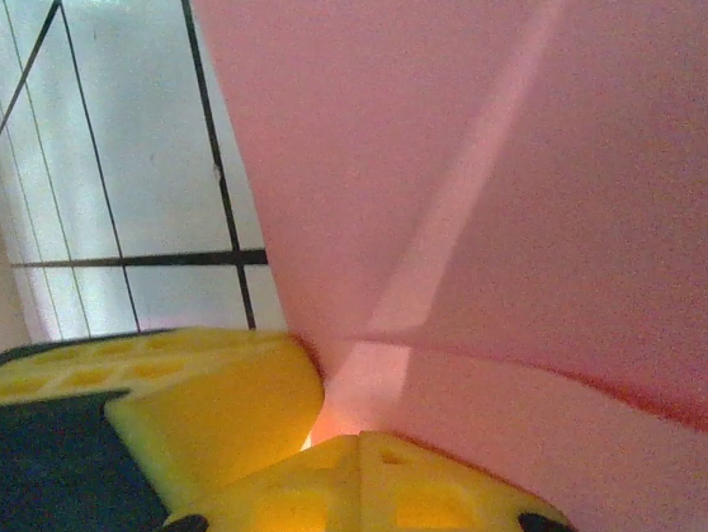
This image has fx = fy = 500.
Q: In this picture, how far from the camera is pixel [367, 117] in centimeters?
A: 7.9 centimetres, roughly.
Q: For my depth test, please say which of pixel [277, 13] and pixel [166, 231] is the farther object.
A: The farther one is pixel [166, 231].
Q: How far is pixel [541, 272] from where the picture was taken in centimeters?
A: Approximately 6.2 centimetres.
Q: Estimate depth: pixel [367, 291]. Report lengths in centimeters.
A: Pixel [367, 291] sits about 8.8 centimetres away.
